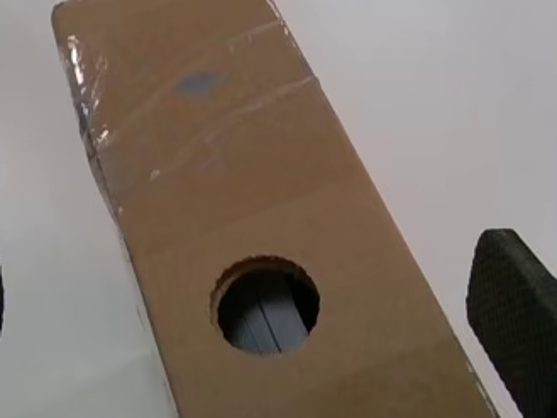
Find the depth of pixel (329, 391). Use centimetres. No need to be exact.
Approximately 13 centimetres

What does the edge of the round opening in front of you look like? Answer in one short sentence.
It is rough and slightly jagged, as if cut or perforated.

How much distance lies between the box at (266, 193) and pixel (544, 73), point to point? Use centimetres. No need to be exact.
Approximately 36 centimetres

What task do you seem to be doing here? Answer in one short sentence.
I seem to be reaching toward a cardboard box, perhaps to grasp it, though the exact task isn't clear.

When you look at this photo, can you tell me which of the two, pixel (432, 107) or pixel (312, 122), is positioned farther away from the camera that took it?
Pixel (432, 107)

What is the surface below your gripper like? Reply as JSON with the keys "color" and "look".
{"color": "white", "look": "plain and smooth"}

